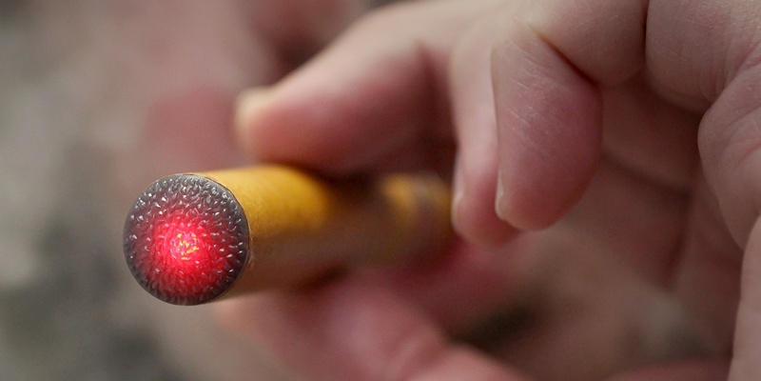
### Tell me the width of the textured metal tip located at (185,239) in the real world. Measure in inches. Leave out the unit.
0.4

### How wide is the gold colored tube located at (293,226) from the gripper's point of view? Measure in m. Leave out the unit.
0.011

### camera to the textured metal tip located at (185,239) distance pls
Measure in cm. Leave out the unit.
9.1

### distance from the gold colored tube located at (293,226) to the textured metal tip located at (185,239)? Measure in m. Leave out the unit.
0.013

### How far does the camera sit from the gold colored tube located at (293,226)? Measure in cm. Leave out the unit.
10.1

